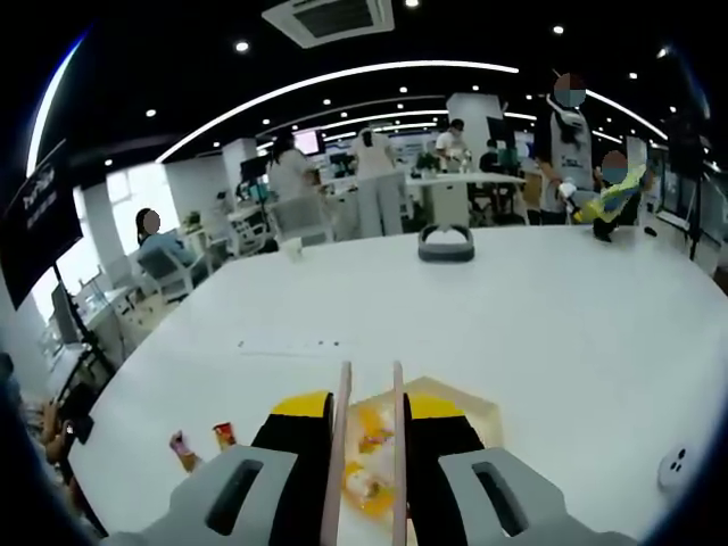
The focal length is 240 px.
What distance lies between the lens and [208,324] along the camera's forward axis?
0.584 m

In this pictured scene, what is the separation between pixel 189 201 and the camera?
4.181 m

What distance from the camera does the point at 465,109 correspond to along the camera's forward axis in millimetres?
3853

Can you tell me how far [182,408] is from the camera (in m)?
0.320

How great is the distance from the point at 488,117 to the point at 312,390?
12.095ft

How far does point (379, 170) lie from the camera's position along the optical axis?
1968 millimetres

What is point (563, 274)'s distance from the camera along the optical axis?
0.502 metres

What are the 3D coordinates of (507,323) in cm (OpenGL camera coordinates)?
(27.4, -8.0, -40.8)

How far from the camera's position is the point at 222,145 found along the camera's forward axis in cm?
462.8

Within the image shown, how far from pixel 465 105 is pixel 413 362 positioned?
18.291 ft

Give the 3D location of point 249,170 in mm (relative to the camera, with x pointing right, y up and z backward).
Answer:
(-1888, 1821, -3290)

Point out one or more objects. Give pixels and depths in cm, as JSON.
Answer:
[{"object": "paper sheet", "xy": [284, 341], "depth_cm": 47.7}, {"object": "grey headset", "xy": [444, 243], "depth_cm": 68.1}, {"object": "shallow pale container", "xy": [464, 400], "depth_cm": 27.2}]

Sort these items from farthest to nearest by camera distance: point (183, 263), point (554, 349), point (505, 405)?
point (183, 263)
point (554, 349)
point (505, 405)

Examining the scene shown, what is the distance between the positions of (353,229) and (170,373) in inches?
91.54

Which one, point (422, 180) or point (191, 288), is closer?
point (191, 288)

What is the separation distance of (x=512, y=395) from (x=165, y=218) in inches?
225.90

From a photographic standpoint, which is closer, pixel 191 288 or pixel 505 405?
pixel 505 405

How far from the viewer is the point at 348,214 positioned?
2.513 metres
